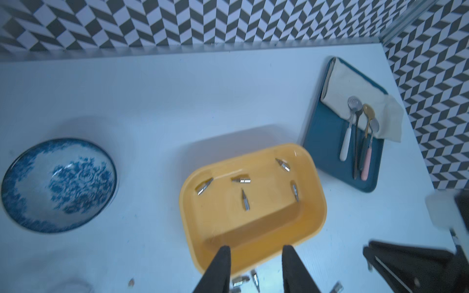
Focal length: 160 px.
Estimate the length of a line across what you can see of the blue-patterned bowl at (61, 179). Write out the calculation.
Real size ≈ 11.5 cm
Opposite edges: (47, 140), (69, 229)
Apparent size = √((69 - 47)² + (229 - 140)²) = 92 px
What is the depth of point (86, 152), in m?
0.252
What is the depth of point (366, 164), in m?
0.427
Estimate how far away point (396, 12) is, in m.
0.507
